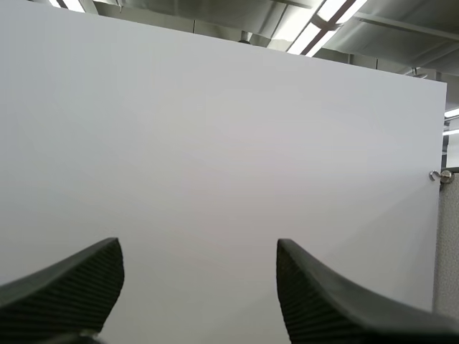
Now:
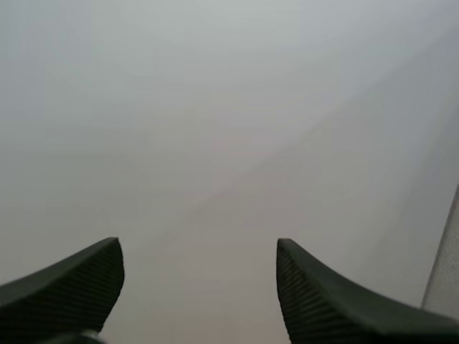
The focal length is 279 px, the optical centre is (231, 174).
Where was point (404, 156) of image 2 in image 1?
hidden
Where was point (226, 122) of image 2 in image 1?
[214, 272]
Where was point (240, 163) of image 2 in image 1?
[224, 311]
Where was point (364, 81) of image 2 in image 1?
[333, 241]
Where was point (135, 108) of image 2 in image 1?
[134, 258]
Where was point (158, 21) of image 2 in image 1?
[165, 191]
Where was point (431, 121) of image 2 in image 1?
[395, 276]
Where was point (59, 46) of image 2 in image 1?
[81, 206]
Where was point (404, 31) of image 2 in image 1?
[361, 203]
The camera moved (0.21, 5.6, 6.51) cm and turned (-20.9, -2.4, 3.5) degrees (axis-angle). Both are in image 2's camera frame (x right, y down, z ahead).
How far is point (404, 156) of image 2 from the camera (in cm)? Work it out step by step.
Same point in image 1: hidden, so can't triangulate
Depth by eye: about 40.0 cm
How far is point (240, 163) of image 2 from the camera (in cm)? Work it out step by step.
Same point in image 1: (224, 311)
Lens distortion: small
Corrected for the turn = (224, 311) rotated by (20.9, 2.4, -3.5) degrees = (241, 200)
Disparity in y = 200 - 163 = 37 px
Pixels from centre = 200 - 174 = 26 px
Depth = (focal length * move down - pixels from centre * move ahead) / disparity = (279 * 5.6 - 26 * 6.51) / 37 = (1562.4 - 169.26) / 37 = 1393.14 / 37 = 37.7 cm
